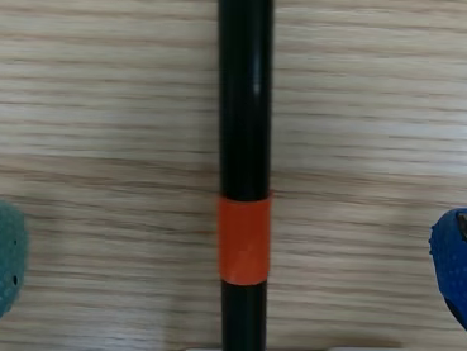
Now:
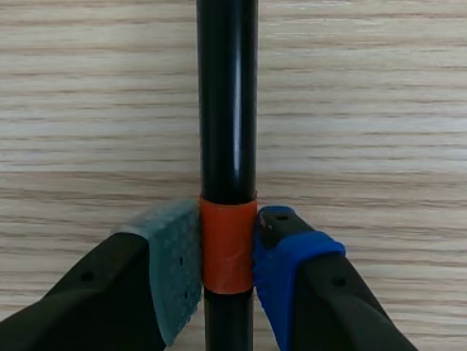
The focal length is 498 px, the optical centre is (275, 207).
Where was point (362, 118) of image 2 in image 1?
[388, 122]
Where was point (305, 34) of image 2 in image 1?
[342, 40]
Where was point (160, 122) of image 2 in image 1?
[196, 115]
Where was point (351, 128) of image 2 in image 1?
[377, 131]
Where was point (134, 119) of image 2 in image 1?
[172, 111]
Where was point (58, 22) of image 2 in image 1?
[107, 13]
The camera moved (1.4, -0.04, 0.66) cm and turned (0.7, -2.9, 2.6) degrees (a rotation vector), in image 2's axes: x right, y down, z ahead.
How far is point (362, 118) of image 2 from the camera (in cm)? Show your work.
In image 1: (388, 122)
Lens distortion: small
Without the rotation = (388, 122) rotated by (-0.7, 2.9, -2.6) degrees = (411, 122)
Parallax in x = 411 - 362 = 49 px
Pixels from centre = 411 - 275 = 136 px
Depth = (focal length * move right - pixels from centre * move ahead) / parallax = (498 * 1.4 - 136 * 0.66) / 49 = (697.2 - 89.76) / 49 = 607.44 / 49 = 12.4 cm
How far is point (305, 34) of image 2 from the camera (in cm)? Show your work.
In image 1: (342, 40)
Lens distortion: small
Without the rotation = (342, 40) rotated by (-0.7, 2.9, -2.6) degrees = (360, 42)
Parallax in x = 360 - 305 = 55 px
Pixels from centre = 360 - 275 = 85 px
Depth = (focal length * move right - pixels from centre * move ahead) / parallax = (498 * 1.4 - 85 * 0.66) / 55 = (697.2 - 56.1) / 55 = 641.1 / 55 = 11.7 cm
